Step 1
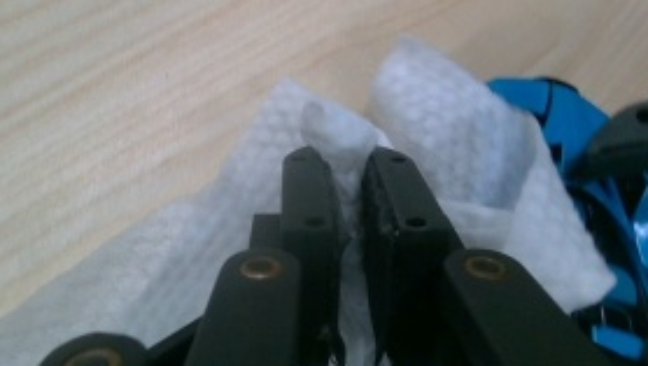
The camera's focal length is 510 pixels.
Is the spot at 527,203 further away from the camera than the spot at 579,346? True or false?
true
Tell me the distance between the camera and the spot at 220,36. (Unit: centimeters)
approx. 11.9 cm
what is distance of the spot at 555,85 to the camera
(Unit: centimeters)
approx. 12.7 cm
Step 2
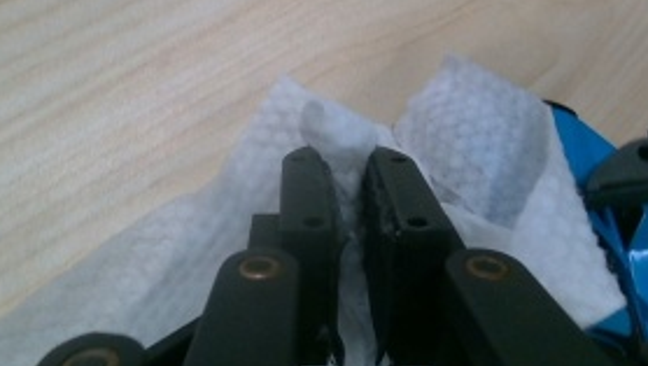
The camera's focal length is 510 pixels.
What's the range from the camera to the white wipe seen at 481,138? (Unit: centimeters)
approx. 10.0 cm
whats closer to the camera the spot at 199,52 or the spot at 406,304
the spot at 406,304
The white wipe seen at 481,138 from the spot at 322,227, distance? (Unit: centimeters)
approx. 4.3 cm
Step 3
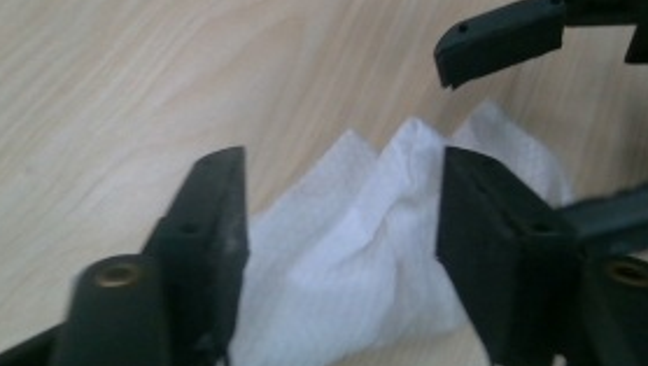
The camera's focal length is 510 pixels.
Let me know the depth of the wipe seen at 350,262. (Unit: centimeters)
approx. 15.8 cm
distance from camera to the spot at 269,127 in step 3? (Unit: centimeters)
approx. 18.0 cm
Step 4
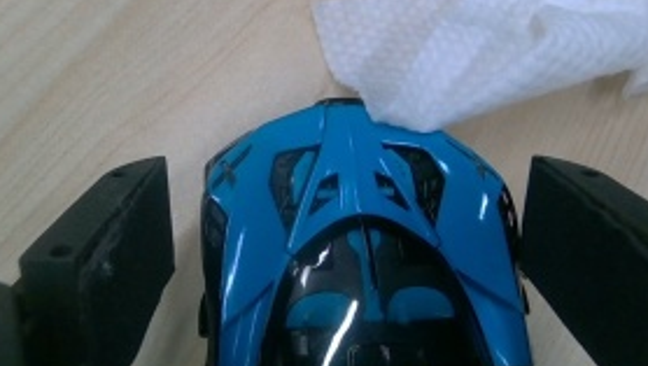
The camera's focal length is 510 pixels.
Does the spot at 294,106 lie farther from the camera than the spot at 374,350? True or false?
true
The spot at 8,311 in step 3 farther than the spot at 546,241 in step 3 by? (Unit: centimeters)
approx. 7.0 cm
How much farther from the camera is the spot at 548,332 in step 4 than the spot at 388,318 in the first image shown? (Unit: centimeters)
5.2 cm
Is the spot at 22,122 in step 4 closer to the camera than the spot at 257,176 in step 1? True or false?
false
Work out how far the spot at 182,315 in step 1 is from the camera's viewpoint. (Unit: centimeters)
approx. 9.0 cm
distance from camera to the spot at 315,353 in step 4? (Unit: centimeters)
approx. 9.3 cm
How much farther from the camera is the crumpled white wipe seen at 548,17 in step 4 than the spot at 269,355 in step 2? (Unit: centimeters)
7.9 cm
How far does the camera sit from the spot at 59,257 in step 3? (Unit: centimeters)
approx. 14.7 cm
